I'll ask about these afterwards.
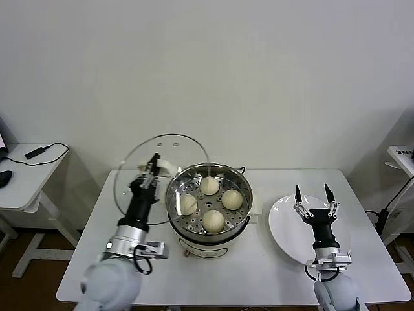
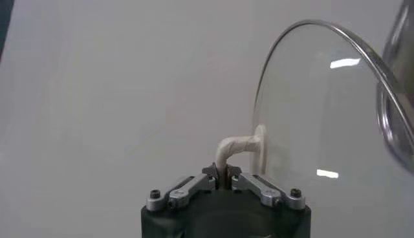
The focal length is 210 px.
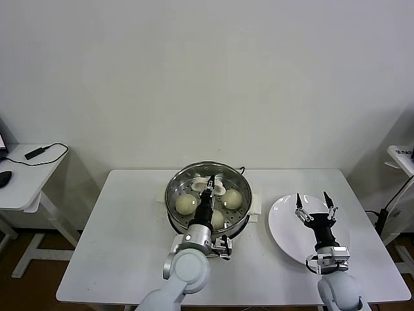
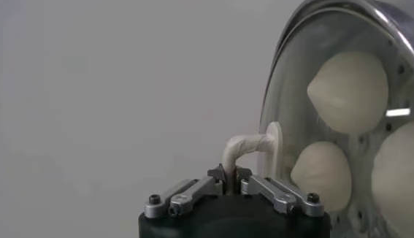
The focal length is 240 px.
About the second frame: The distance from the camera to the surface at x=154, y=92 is 57.5 cm.
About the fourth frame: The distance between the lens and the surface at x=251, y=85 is 52.0 cm.
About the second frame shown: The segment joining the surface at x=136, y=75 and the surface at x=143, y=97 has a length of 7.0 cm.
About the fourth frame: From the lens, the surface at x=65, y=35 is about 50.3 cm away.
